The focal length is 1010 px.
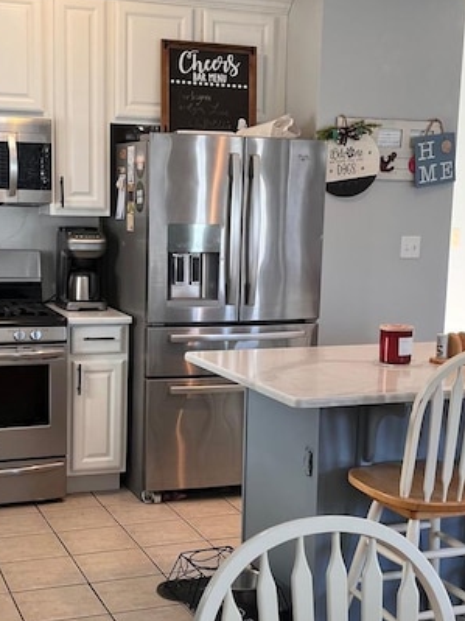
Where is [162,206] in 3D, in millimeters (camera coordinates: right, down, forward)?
(-308, -455, 4476)

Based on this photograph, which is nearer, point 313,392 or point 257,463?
point 313,392

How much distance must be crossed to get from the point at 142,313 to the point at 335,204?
1.11 m

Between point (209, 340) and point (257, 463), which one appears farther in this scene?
point (209, 340)

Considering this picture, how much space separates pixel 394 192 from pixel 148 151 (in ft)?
4.38

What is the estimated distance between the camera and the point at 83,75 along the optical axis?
4787mm

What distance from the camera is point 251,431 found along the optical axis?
140 inches

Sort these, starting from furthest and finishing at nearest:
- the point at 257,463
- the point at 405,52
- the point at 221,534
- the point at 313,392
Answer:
the point at 405,52
the point at 221,534
the point at 257,463
the point at 313,392

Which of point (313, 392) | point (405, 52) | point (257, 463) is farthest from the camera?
point (405, 52)

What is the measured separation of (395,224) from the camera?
5.11 m

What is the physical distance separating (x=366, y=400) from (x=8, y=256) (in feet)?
8.64

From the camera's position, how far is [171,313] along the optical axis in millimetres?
4571

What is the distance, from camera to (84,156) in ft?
15.9

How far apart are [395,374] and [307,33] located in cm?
235

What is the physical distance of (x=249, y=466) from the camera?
3.57 m

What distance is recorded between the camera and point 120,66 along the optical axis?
484 cm

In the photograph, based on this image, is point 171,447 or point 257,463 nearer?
point 257,463

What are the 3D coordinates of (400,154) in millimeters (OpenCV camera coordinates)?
(823, -759, 5058)

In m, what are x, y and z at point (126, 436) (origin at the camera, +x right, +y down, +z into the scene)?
(-0.50, 0.60, 4.78)

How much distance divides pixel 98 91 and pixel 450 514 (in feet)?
9.22

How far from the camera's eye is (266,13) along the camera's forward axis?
5.08 meters

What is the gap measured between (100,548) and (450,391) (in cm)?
180

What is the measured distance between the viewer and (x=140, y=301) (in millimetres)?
4621
